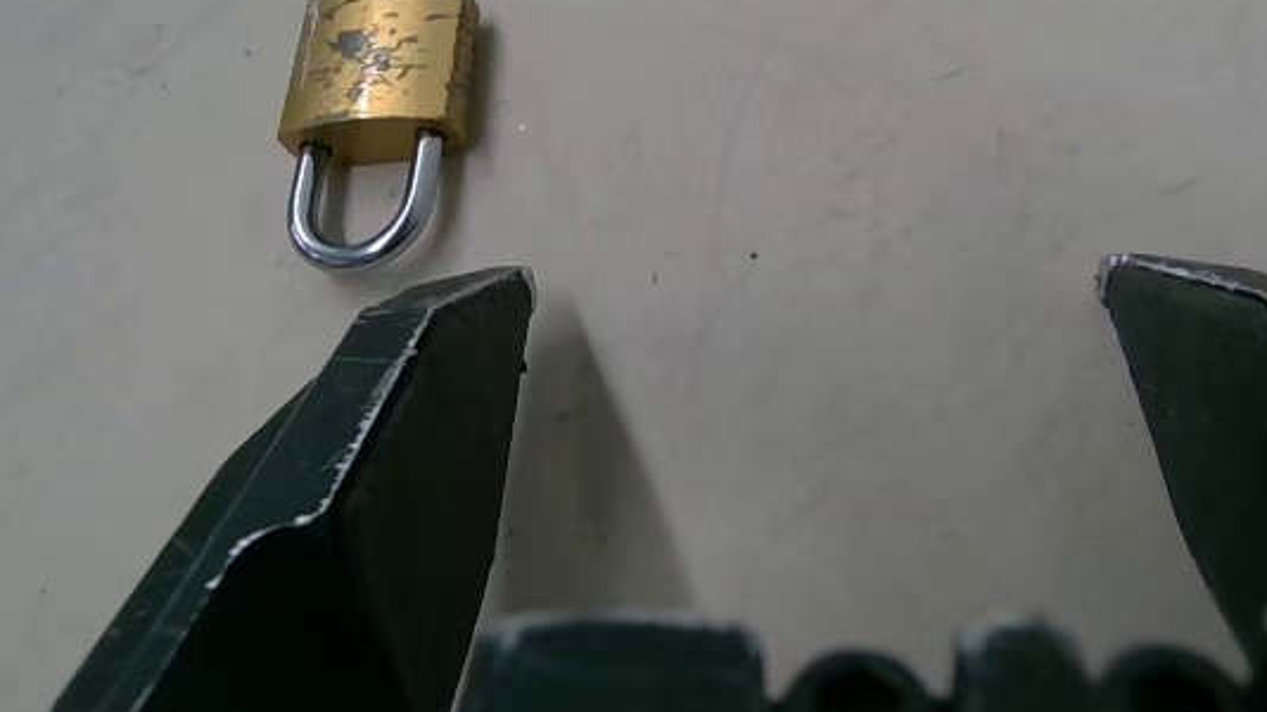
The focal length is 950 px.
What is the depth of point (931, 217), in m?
0.12
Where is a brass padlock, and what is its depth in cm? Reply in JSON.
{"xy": [376, 96], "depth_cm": 12.3}
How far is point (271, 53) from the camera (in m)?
0.14
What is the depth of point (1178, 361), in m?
0.09
